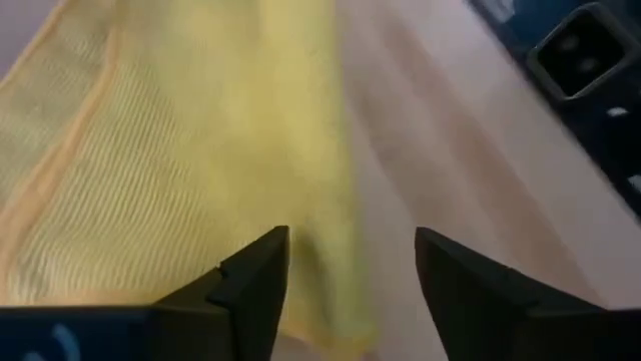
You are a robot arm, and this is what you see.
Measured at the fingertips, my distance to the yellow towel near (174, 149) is 8.7 cm.
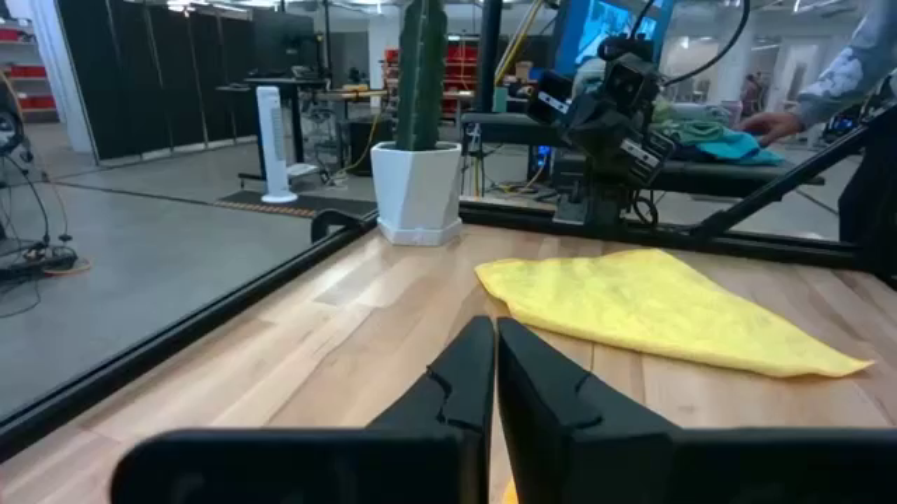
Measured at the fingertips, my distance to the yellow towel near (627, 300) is 42.7 cm.
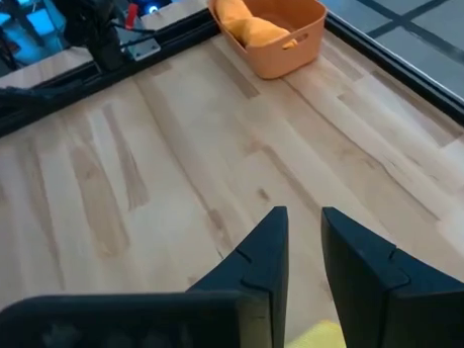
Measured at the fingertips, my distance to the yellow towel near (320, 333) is 26.3 cm.
